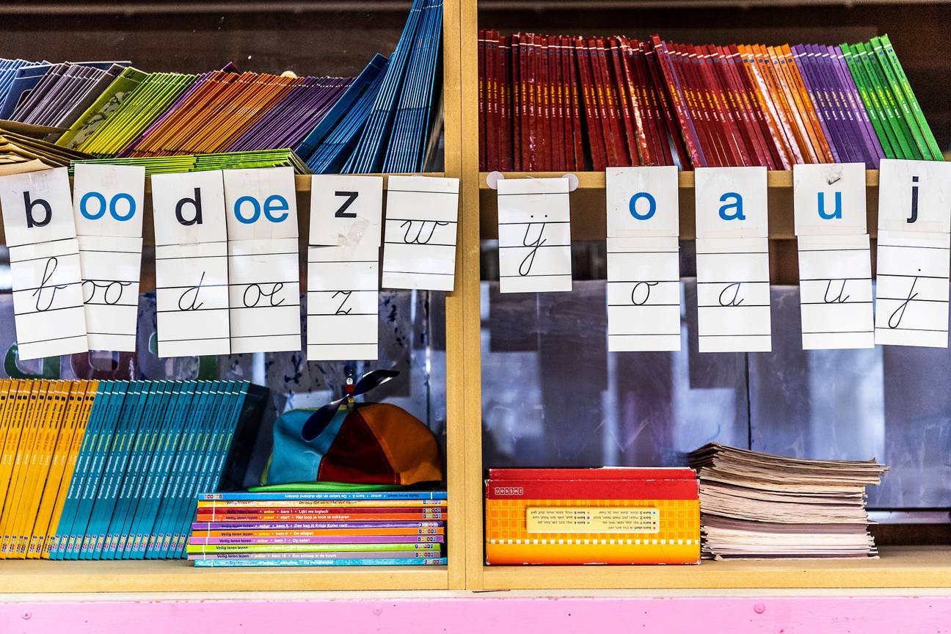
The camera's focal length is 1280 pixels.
- Find the distance between the hanging letter card near (110, 250) and the camera. In m, please.
- 1.34 metres
- Please report the distance between the lens and the purple book spine near (321, 539). In m, please.
- 1.37 metres
- The spot at (869, 329) is it farther from camera than the spot at (651, 28)?
- nope
- What is the depth value of the orange cardboard box near (591, 517) in m?
- 1.36 metres
- In this picture, how far from the camera is the spot at (128, 437) in m?
- 1.48 metres
- distance the purple book spine near (321, 539) and the hanging letter card near (110, 250)
In m, please.
- 0.38 metres
- Range to the spot at (902, 144) in m?
- 1.42 metres
